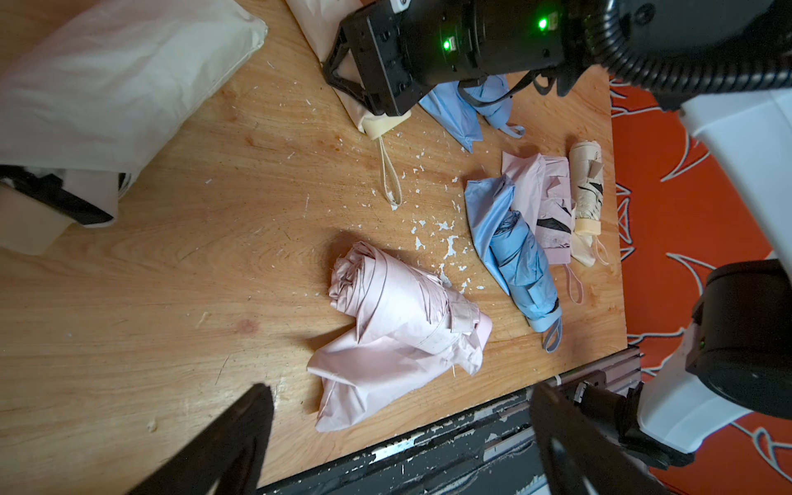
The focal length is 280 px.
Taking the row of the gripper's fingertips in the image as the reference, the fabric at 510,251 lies above it.
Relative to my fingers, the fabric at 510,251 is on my right.
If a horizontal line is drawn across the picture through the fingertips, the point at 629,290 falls above it.
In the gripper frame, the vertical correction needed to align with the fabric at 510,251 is 8.3 cm down.
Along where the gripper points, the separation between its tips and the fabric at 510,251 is 24.4 cm.
